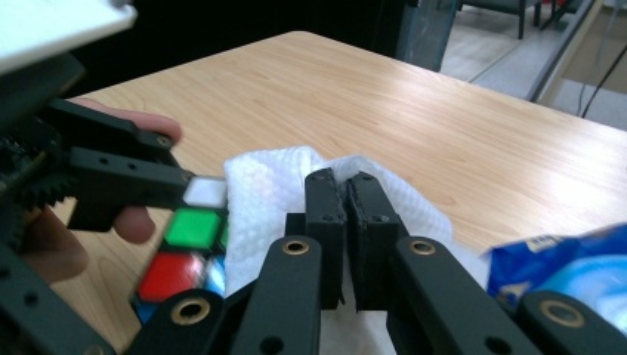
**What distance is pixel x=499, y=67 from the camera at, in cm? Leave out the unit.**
224.5

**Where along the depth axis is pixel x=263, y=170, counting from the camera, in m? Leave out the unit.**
0.117

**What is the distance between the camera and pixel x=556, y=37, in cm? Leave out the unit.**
281.4

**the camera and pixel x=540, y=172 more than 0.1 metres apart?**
Yes

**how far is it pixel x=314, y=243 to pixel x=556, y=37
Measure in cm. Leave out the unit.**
370.5

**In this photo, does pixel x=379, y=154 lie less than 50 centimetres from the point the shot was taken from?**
Yes

